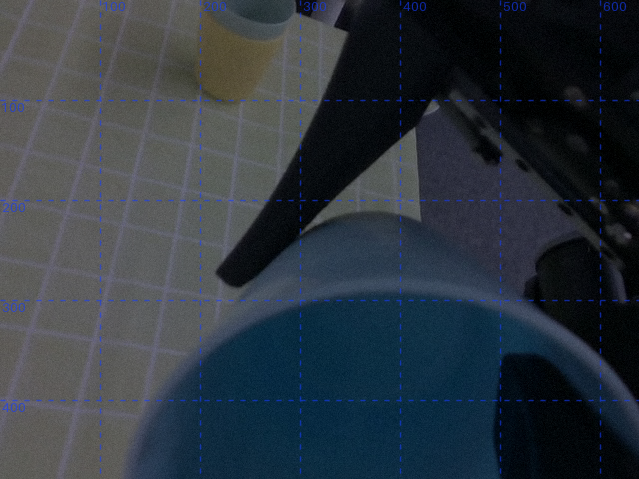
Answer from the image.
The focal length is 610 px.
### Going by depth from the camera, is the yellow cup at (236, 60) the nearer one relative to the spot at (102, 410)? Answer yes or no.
No

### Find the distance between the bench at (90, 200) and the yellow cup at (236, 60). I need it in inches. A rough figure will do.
Straight line: 7 inches.

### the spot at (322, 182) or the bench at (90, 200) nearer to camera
The spot at (322, 182), it seems.

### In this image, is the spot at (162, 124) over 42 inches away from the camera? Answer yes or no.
No

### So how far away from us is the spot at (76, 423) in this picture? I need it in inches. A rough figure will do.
Estimated at 15 inches.

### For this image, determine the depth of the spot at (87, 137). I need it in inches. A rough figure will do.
Looks like 21 inches.

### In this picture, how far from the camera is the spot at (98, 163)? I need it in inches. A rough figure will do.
Looks like 20 inches.

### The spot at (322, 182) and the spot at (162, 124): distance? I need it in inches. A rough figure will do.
They're about 19 inches apart.

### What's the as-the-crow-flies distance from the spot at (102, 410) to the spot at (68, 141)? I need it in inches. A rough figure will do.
About 10 inches, straight-line.

